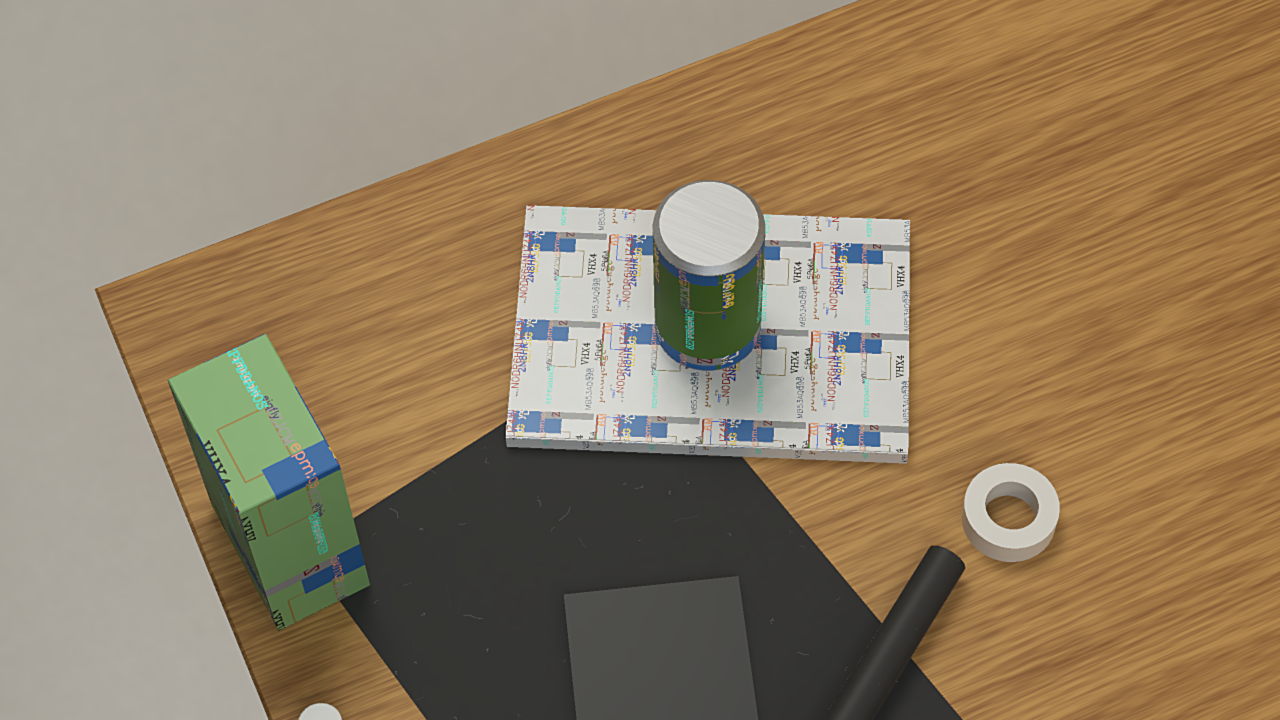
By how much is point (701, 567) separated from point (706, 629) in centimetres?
4.4

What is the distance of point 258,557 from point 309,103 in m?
1.24

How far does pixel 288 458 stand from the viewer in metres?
1.45

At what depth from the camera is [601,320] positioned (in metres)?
1.66

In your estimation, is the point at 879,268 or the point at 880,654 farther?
the point at 879,268

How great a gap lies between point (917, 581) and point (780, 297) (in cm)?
21.4

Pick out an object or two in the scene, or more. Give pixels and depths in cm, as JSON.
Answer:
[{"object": "box", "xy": [271, 480], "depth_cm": 144.8}, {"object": "can", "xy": [708, 274], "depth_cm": 154.0}]

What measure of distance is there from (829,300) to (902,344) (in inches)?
2.15

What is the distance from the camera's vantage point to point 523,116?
2.66 m

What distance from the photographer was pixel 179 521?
2.45 metres

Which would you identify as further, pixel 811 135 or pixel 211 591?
pixel 211 591

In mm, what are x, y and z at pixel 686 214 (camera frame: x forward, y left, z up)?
(1556, -27, 85)

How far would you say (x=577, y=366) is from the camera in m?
1.65

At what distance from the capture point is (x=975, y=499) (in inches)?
62.69

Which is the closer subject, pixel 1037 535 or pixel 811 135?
pixel 1037 535

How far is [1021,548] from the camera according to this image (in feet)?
5.17

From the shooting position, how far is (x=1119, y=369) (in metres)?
1.66

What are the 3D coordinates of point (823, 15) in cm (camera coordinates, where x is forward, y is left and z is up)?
(179.2, -12.3, 23.2)
